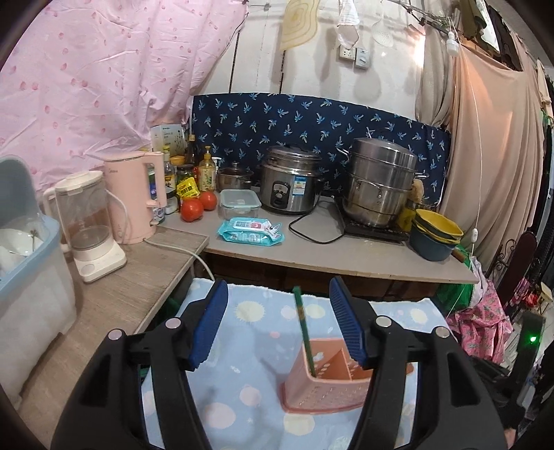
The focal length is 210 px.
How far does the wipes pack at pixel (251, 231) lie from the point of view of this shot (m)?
The wipes pack at pixel (251, 231) lies at roughly 0.642 m from the camera.
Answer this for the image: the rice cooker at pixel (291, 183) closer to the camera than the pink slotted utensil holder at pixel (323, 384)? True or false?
false
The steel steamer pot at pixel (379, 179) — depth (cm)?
The z-distance from the camera to the steel steamer pot at pixel (379, 179) is 69.0 cm.
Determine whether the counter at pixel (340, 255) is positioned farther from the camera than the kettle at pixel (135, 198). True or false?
true
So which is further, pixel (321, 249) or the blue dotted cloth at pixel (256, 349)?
Given pixel (321, 249) and the blue dotted cloth at pixel (256, 349), the farther one from the lens is pixel (321, 249).
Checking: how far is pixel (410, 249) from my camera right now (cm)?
From the viewpoint of this photo, pixel (410, 249) is 73.9 cm away.
